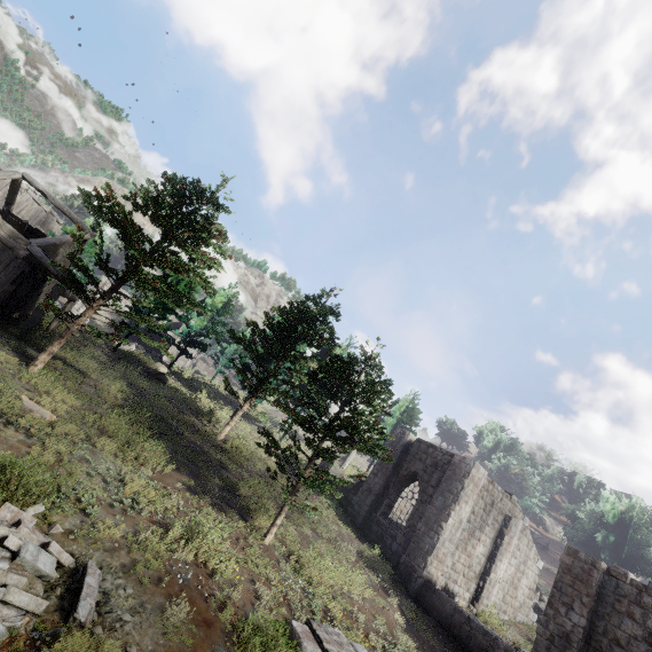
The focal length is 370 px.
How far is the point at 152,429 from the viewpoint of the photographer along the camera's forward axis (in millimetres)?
15379

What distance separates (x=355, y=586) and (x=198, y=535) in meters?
7.01

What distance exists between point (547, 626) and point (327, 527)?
9055mm

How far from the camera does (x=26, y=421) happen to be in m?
10.2

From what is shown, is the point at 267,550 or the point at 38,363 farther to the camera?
the point at 38,363

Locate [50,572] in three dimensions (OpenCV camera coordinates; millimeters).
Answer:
(-4659, 4171, 6425)

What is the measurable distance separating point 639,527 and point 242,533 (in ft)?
173

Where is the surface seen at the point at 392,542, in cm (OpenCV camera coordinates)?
(352, 1136, 1959)

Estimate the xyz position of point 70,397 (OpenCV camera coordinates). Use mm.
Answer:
(-9056, 2504, 13237)

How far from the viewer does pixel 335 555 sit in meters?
15.4

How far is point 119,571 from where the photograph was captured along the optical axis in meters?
7.50

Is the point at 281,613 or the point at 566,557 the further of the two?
the point at 566,557

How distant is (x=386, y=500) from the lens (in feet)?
70.4

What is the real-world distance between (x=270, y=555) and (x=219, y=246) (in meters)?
12.8

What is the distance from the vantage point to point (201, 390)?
35.4 metres

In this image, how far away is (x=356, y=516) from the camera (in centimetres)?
2167

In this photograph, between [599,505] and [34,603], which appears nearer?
[34,603]

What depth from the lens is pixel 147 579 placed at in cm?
747

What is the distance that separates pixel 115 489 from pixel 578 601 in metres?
16.2

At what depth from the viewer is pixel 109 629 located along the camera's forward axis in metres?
6.23

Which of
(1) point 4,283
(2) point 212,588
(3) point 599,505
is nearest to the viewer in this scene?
(2) point 212,588

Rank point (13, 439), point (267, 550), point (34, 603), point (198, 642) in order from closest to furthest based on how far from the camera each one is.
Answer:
1. point (34, 603)
2. point (198, 642)
3. point (13, 439)
4. point (267, 550)

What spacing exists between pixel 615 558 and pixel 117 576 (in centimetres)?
5526
